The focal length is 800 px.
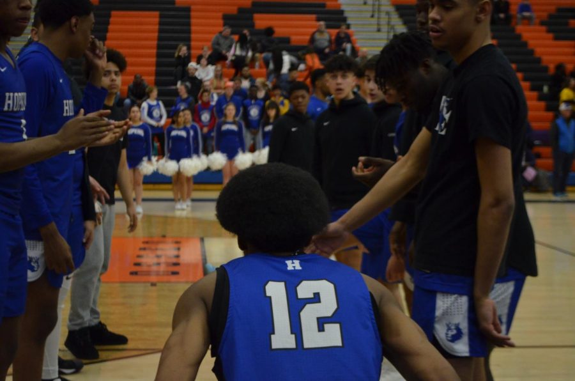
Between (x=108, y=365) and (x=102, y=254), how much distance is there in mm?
649

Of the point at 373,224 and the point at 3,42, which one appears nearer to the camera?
the point at 3,42

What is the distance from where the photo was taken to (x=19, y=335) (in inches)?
122

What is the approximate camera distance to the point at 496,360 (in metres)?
4.80

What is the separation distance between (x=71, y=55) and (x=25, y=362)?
50.7 inches

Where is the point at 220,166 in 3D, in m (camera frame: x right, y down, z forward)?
(-1.16, -0.42, 13.90)

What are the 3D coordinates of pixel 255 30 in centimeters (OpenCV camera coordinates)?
(-89, -451, 2248)

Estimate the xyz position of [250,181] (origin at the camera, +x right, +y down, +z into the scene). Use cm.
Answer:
(-9, -2, 186)

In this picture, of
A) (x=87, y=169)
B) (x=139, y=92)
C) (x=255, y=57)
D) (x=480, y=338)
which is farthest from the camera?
(x=255, y=57)

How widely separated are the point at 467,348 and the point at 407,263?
132cm

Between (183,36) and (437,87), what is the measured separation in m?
19.0

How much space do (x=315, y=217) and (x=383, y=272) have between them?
3.18 metres

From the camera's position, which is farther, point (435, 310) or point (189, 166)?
point (189, 166)

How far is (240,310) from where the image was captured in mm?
1722

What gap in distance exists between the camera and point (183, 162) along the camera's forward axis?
12711 mm

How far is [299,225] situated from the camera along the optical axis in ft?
6.02

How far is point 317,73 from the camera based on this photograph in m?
7.68

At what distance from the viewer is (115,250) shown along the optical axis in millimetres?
8594

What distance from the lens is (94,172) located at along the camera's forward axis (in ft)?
15.6

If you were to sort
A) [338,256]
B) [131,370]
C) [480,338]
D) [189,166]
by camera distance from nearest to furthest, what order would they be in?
1. [480,338]
2. [131,370]
3. [338,256]
4. [189,166]

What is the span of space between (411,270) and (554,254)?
5662 mm

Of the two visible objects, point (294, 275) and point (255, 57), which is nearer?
point (294, 275)

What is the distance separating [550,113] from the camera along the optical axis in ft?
62.3
